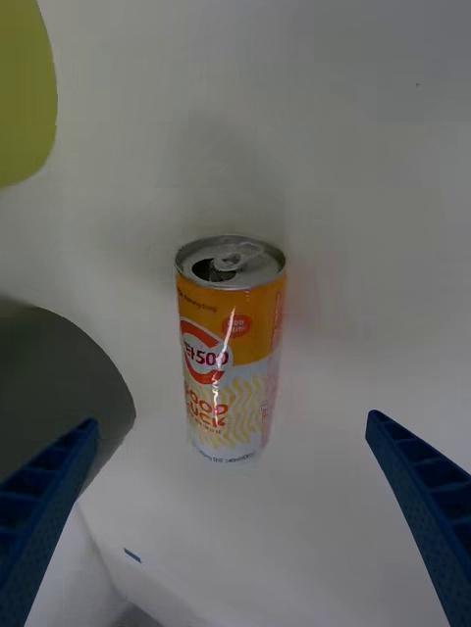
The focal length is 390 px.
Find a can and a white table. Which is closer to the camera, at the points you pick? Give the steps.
Can: pixel (231, 347), depth ≈ 17.7 cm
White table: pixel (373, 147), depth ≈ 15.2 cm
Compare the depths: 15.2 < 17.7
Answer: white table
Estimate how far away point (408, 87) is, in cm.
13.7
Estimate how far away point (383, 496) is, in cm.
25.5
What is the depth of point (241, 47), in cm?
15.6
